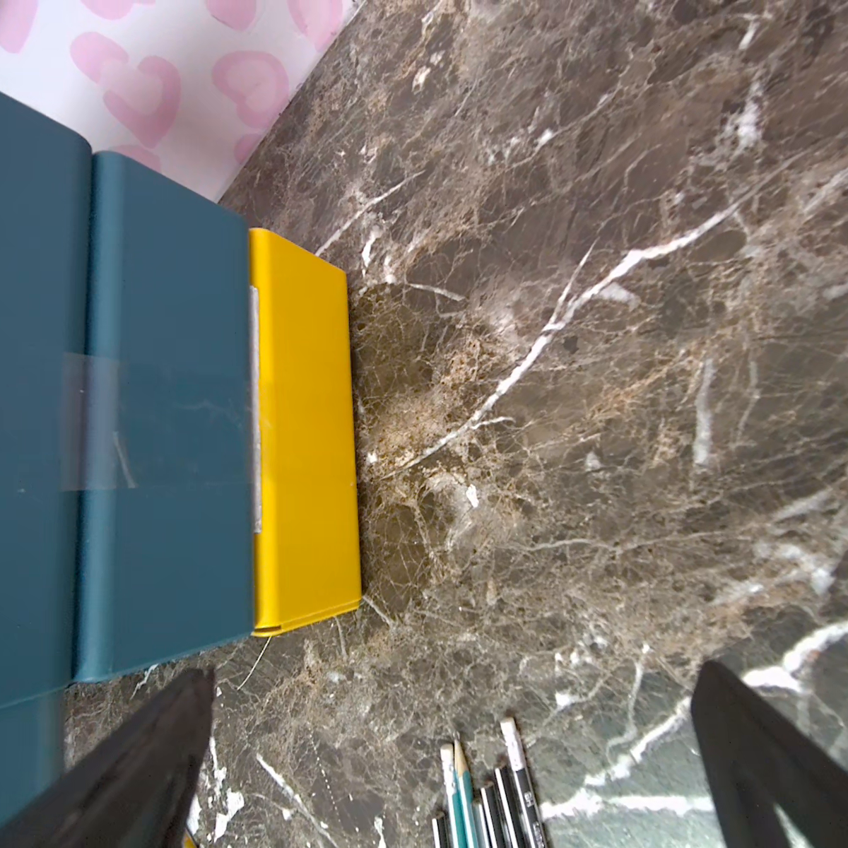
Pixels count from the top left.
**Question:** Tell me whether the yellow drawer @ (307, 427) is left or right of the end effector.
**Answer:** Left

**Question:** depth from camera for the yellow drawer @ (307, 427)
**Answer:** 27.1 centimeters

